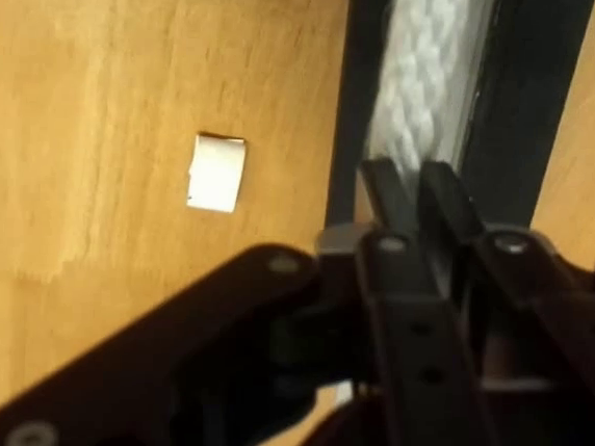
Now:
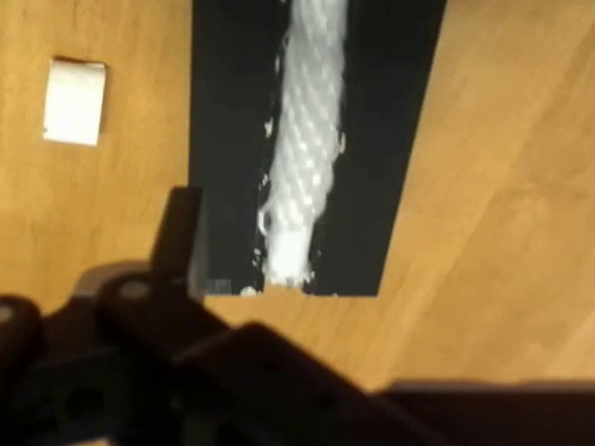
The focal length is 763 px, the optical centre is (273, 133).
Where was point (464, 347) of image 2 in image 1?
hidden
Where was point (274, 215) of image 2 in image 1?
hidden
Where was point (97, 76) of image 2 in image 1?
[237, 150]
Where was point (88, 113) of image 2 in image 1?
[227, 183]
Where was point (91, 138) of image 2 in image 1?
[227, 206]
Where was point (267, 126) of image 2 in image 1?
hidden
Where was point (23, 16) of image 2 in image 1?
[176, 97]
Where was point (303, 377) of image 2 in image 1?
on the gripper
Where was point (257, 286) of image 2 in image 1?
hidden
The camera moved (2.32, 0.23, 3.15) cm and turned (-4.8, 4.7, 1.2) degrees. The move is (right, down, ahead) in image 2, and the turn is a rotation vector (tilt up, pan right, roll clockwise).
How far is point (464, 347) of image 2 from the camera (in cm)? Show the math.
Same point in image 1: hidden, so can't triangulate
Depth by eye ≈ 38.2 cm
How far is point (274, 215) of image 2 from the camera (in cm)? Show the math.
Same point in image 1: hidden, so can't triangulate
Depth by eye ≈ 24.3 cm
